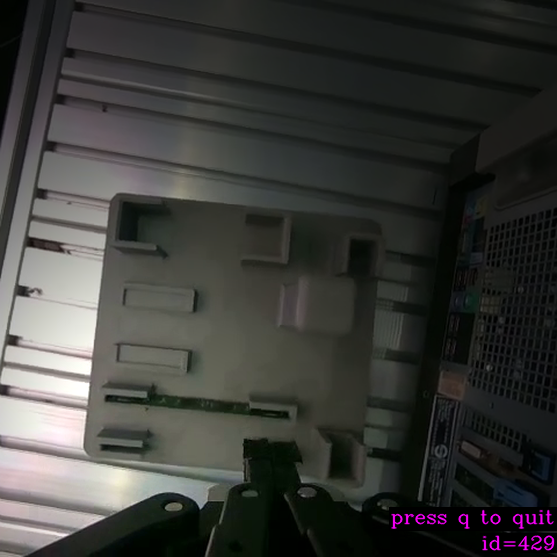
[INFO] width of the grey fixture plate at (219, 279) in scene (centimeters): 21.7
